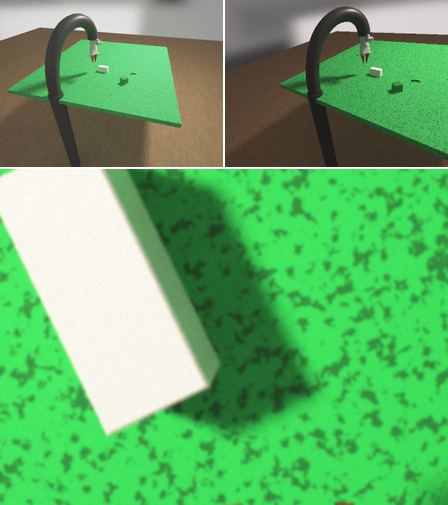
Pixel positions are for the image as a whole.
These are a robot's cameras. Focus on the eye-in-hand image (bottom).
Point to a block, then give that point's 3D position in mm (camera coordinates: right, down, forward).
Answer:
[105,282], at (-31, -15, 184)

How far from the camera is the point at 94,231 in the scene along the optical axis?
0.599 feet

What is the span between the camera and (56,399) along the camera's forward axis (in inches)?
9.21

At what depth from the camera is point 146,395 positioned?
0.611ft

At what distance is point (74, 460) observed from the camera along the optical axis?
23.6cm

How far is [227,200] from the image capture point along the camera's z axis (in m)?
0.224

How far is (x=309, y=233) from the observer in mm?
223

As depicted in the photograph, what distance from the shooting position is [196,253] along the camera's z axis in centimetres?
22.6
